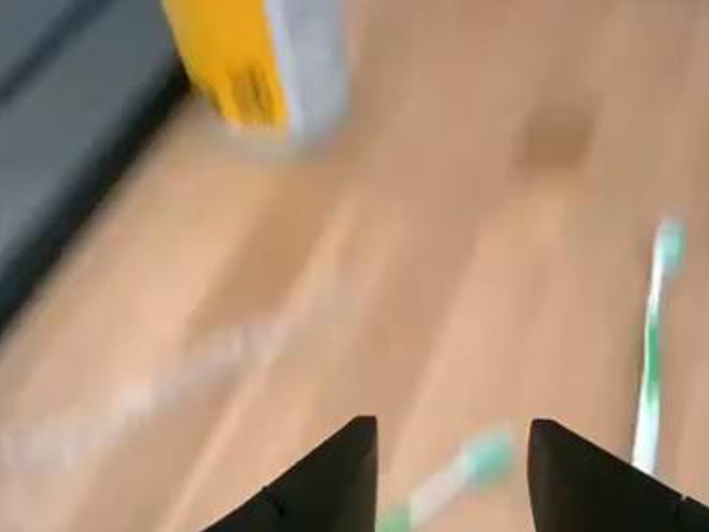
### tool tip to the cup located at <260, 64>, in tool frame
Report lengths in mm. No need to be exact. Spell it out.
Ninety-two millimetres left; eighty-seven millimetres up; two hundred ninety-seven millimetres forward

### According to the camera on the gripper, do we move up or down to point at the green brush located at <435, 491>?
Down

### Camera-to-green brush located at <435, 491> range (mm)? No need to be exact. Spell it out.
Three hundred ten millimetres

